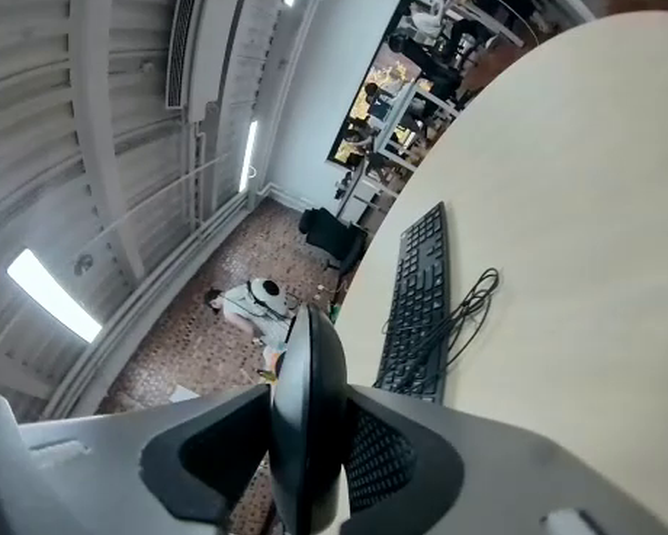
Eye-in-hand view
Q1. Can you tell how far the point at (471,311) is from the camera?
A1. 9.5 inches.

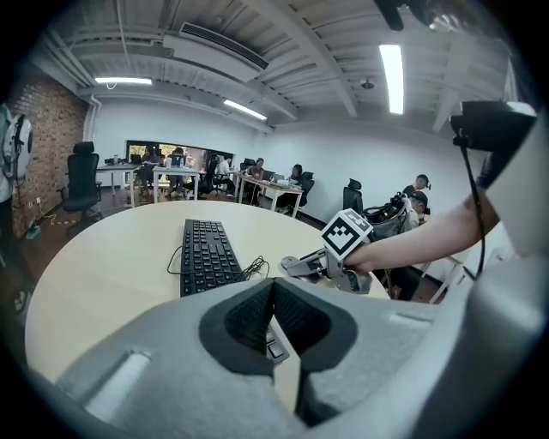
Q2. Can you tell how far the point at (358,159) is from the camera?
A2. 94.7 inches.

